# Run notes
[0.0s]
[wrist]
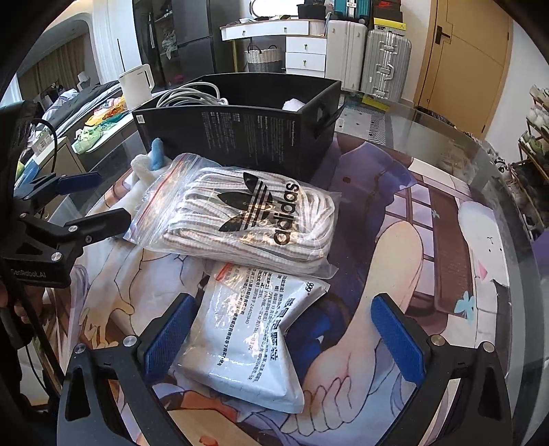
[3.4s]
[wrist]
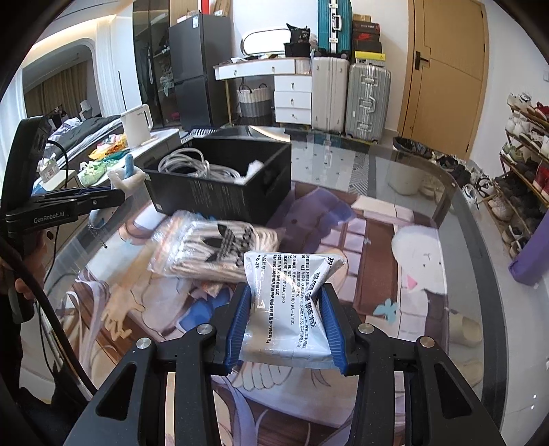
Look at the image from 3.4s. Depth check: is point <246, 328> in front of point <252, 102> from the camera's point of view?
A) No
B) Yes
B)
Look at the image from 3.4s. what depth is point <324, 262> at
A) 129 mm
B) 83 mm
A)
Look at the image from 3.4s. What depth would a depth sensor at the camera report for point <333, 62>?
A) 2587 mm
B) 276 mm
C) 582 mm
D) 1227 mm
D)
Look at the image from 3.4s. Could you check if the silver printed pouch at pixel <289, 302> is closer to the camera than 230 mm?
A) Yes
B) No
A)
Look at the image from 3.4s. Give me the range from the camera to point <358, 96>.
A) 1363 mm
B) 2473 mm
A)
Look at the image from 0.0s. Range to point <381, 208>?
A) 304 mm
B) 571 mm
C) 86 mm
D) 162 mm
D)
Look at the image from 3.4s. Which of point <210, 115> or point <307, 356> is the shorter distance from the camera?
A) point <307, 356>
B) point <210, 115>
A)
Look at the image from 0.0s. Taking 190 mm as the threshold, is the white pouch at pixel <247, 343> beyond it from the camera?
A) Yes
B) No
B)
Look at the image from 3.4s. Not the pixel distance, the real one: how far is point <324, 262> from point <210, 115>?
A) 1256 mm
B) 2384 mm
B)
